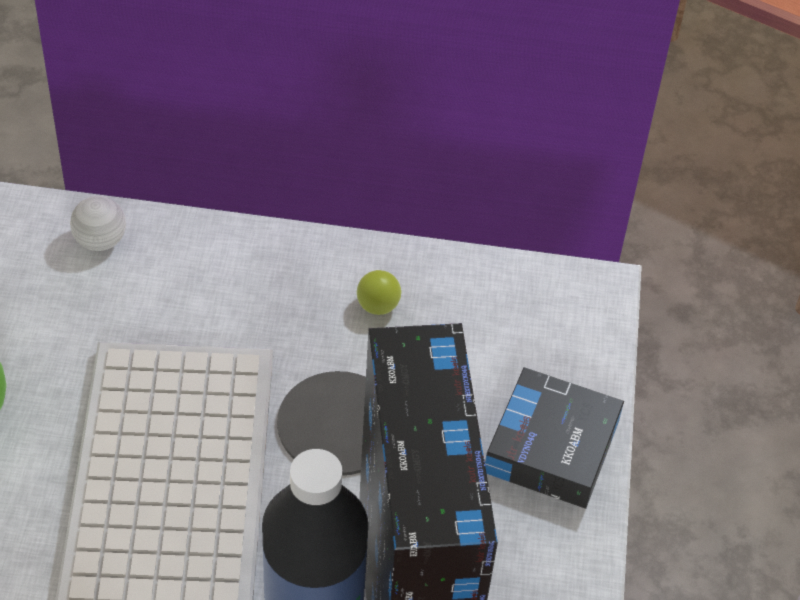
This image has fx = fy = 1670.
1. Estimate, in the real 3D scene, the distance from the box at column 553, row 437 to the ball at column 98, row 223. Give it in centimeters. Use a full sentence.
distance from the box at column 553, row 437 to the ball at column 98, row 223 is roughly 39 centimetres
2. At what distance from the camera does the box at column 553, row 437 appear? Give it in centimeters. Use a full sentence.
The photo places the box at column 553, row 437 at a depth of 119 centimetres.
3. Can you tell how far the ball at column 98, row 223 is from the camera? Give it in centimeters. Use a full sentence.
The camera depth at the ball at column 98, row 223 is 128 centimetres.
4. How much further away from here is point column 526, row 21 than point column 92, row 572? Give it in centimeters. Use a full sentence.
The front-to-back separation from point column 92, row 572 back to point column 526, row 21 is 33 centimetres.
5. How far is point column 410, row 344 from point column 92, row 572? Give it in centimeters. Use a full sentence.
Between point column 410, row 344 and point column 92, row 572, the distance is 29 centimetres.
6. Where along the depth axis is point column 391, row 288, counting from the camera? Give it in centimeters. Use a full sentence.
The range from the camera to point column 391, row 288 is 126 centimetres.
7. How far is point column 513, row 403 from where the picture was taken? Give it in centimeters. Use a full sentence.
Point column 513, row 403 lies at roughly 121 centimetres from the camera.
8. Find the real distance, not the image one, between point column 263, row 501 and point column 526, row 21. Give it in centimeters. Use a full sentence.
distance from point column 263, row 501 to point column 526, row 21 is roughly 51 centimetres
